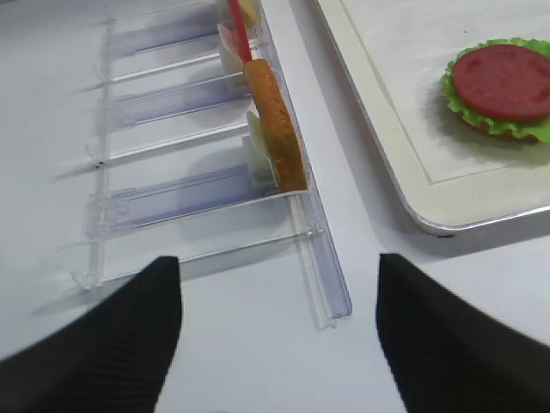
Do you know how far the fingertips are from the tomato slice at (503,82) in centimeters?
29.2
How far off are the gripper fingertips from the tray at (404,164) in centimeters?
23.9
